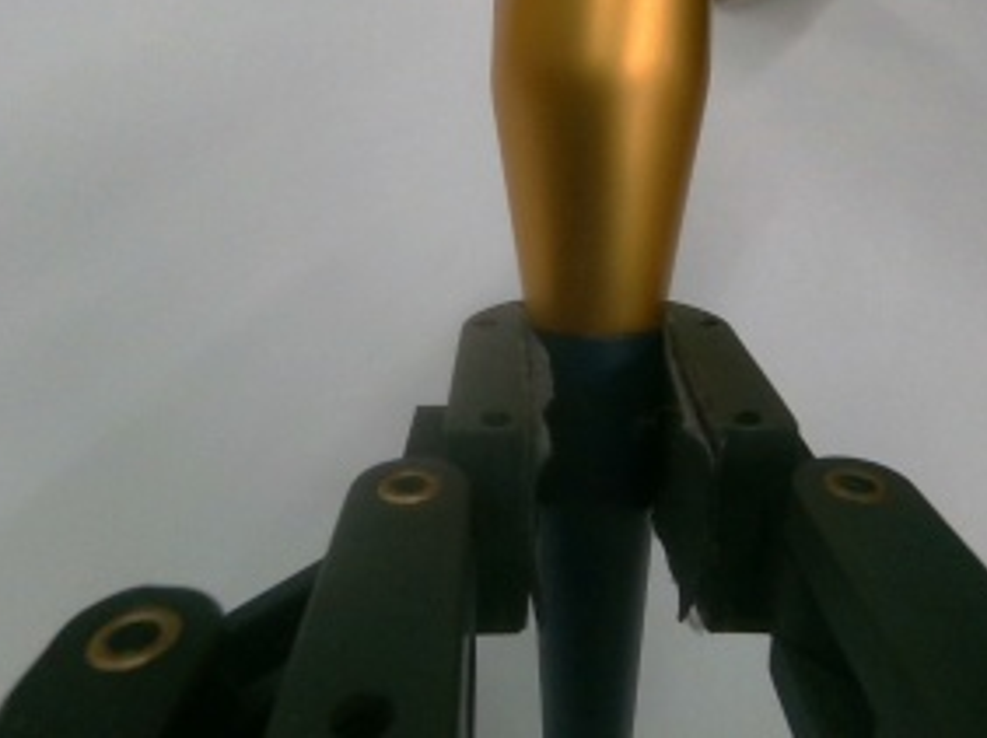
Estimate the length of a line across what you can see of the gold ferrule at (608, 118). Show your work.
Actual span ~ 2.0 cm
Edge pixels: (498, 118), (701, 118)
Apparent span = 701 - 498 = 203 px
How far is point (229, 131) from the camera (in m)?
0.208
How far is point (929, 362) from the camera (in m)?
0.215
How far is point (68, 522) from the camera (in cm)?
15.1
